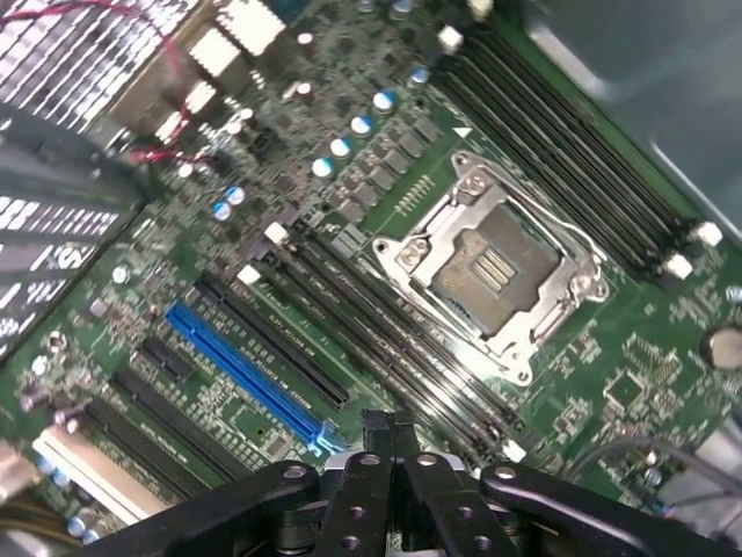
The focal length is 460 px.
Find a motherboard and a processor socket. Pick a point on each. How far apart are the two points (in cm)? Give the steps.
Motherboard: at (406, 221), depth ≈ 22.1 cm
Processor socket: at (490, 263), depth ≈ 22.1 cm
Offset in the image plane ≈ 4.6 cm
Depth offset = 22.1 - 22.1 = 0.0 cm
Straight-line distance = √(offset in the image plane² + depth offset²) = √(4.6² + 0.0²) = 4.6 cm
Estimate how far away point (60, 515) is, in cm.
22.3
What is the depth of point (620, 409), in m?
0.23
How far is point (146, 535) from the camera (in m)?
0.08
